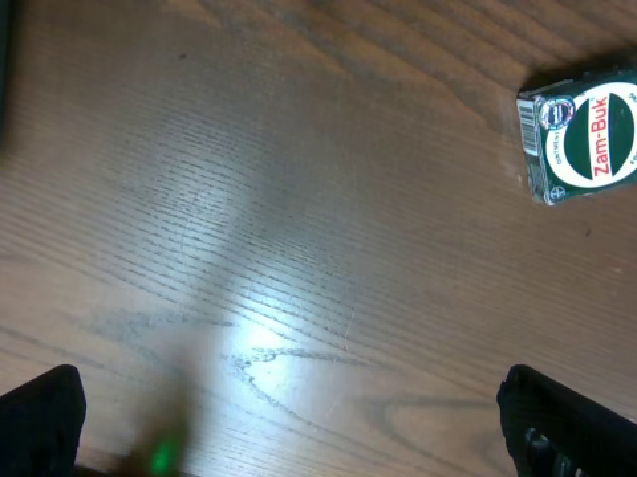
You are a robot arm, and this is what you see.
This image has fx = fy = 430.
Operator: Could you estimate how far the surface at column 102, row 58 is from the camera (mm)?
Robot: approx. 235 millimetres
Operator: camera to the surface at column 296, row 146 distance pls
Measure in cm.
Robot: approx. 25.9 centimetres
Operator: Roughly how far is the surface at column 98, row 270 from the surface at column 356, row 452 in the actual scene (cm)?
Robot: approx. 24.9 centimetres
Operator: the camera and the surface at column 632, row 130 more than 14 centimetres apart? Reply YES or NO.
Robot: YES
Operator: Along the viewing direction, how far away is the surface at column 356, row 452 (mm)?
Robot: approx. 356 millimetres
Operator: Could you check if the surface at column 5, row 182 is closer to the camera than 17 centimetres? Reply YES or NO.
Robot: NO
